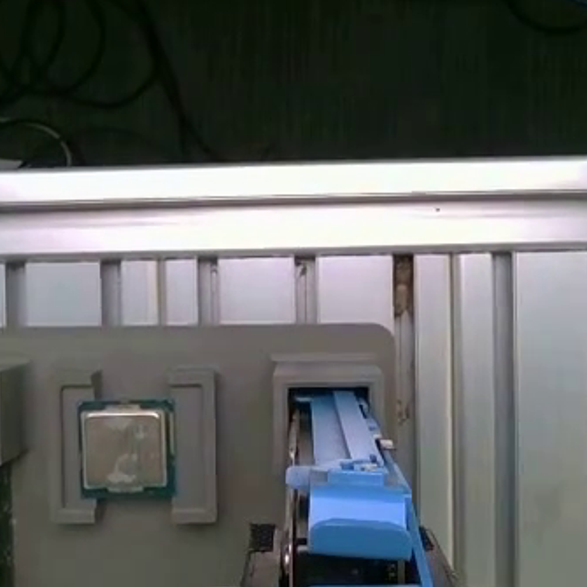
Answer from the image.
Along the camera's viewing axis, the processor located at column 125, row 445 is 0.27 metres out.
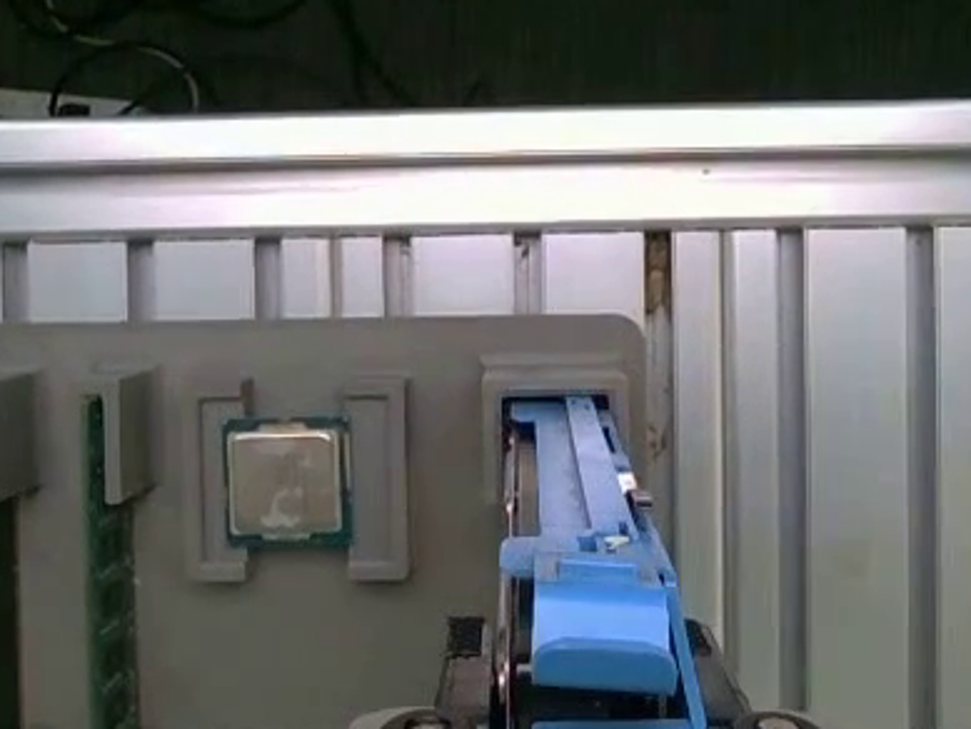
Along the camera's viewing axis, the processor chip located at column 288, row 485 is 0.29 metres out.
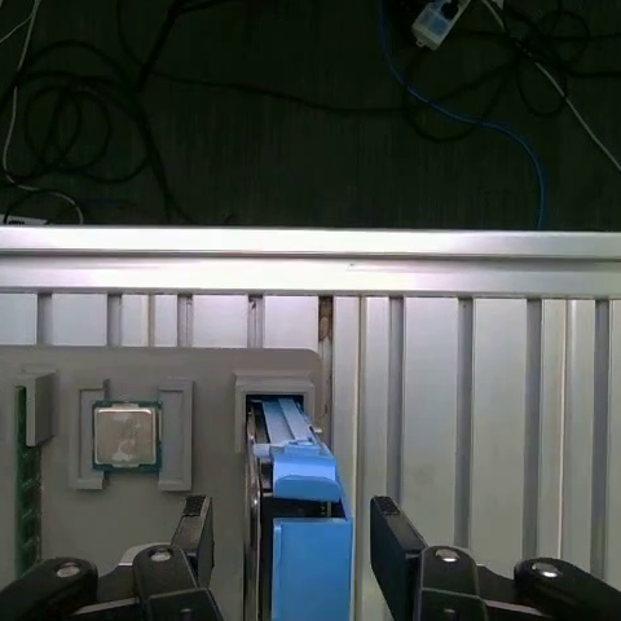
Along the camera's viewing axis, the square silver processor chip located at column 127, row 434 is 0.27 metres out.
